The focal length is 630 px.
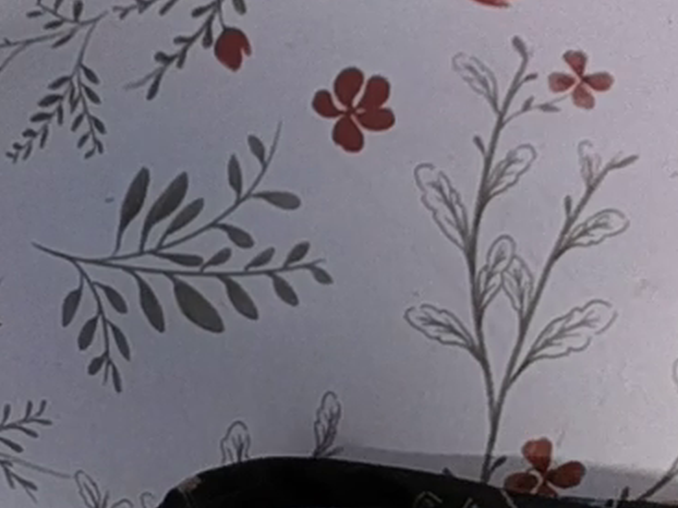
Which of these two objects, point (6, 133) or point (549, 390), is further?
point (6, 133)

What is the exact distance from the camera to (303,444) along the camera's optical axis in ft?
0.382

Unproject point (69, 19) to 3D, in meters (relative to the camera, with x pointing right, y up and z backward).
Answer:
(-0.066, 0.061, -0.142)

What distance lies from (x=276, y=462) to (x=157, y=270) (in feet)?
0.153

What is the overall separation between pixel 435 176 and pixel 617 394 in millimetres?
53

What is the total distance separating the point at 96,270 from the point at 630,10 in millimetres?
127

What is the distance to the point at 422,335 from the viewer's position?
115 millimetres

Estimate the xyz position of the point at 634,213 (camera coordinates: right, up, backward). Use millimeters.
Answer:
(56, 8, -111)

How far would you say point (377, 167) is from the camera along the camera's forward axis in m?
0.121

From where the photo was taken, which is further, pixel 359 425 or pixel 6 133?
pixel 6 133

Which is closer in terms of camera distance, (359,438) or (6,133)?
(359,438)

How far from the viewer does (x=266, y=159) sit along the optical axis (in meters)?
0.126

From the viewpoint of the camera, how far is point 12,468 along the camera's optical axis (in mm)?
128

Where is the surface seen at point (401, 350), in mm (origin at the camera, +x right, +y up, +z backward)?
(12, -18, -116)

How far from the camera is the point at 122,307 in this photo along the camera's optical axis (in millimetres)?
127

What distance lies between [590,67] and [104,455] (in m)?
0.129

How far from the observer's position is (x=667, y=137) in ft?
0.366

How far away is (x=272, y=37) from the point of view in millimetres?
130

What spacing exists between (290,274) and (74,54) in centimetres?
7.8

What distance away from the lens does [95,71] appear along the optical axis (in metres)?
0.138
